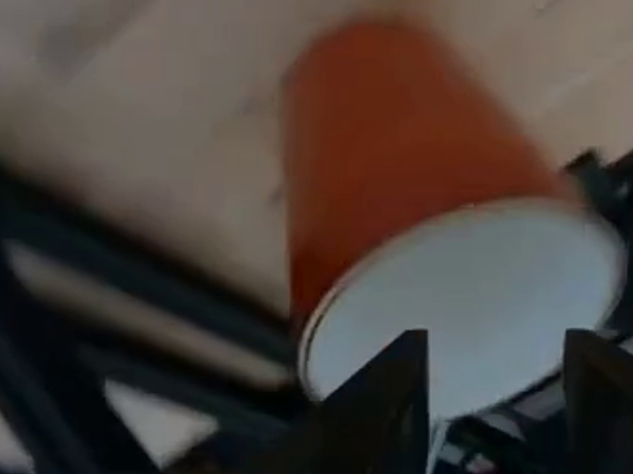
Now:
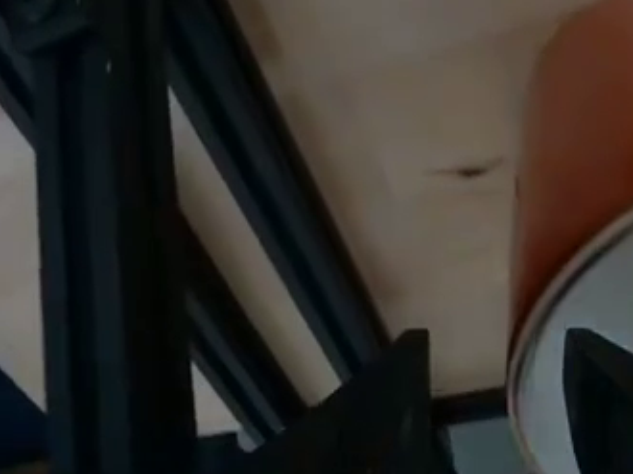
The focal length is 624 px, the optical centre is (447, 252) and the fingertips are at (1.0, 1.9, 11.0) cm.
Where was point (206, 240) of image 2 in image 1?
[92, 321]
